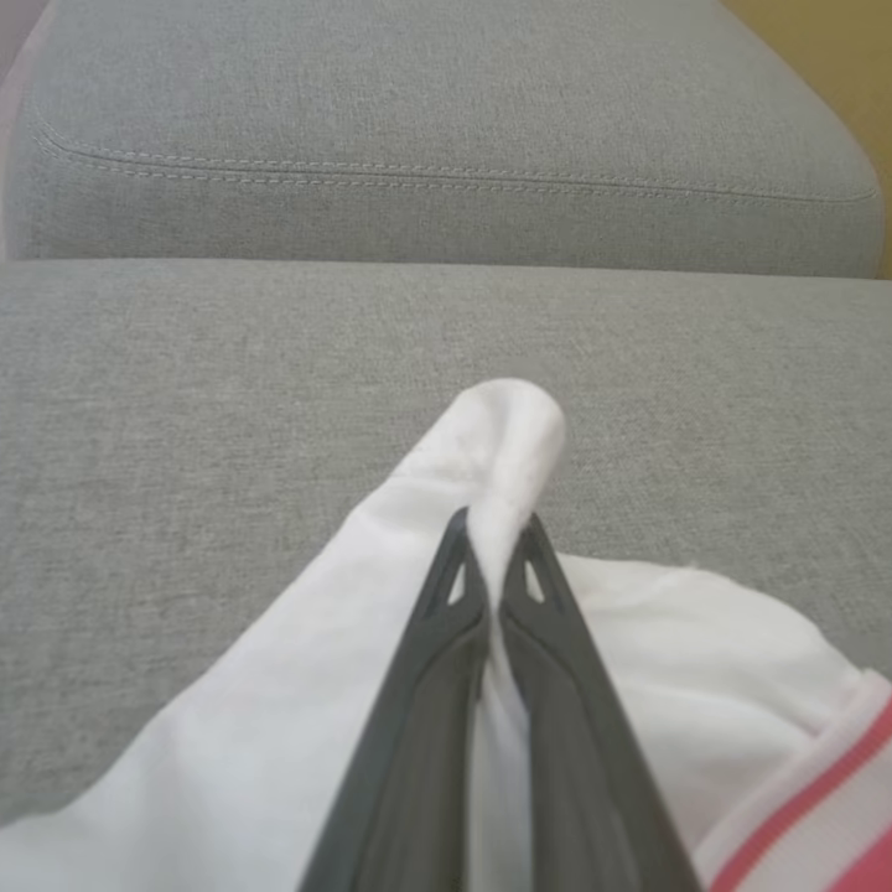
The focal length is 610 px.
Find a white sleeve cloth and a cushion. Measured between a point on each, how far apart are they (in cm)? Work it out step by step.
White sleeve cloth: at (219, 751), depth ≈ 9.4 cm
Cushion: at (456, 131), depth ≈ 31.1 cm
Difference across the image ≈ 22.2 cm
Depth difference = 31.1 - 9.4 = 21.7 cm
Distance = √(difference across the image² + depth difference²) = √(22.2² + 21.7²) = 31.0 cm
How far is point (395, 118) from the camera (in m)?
0.304
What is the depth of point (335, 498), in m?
0.134
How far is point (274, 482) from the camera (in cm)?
13.5
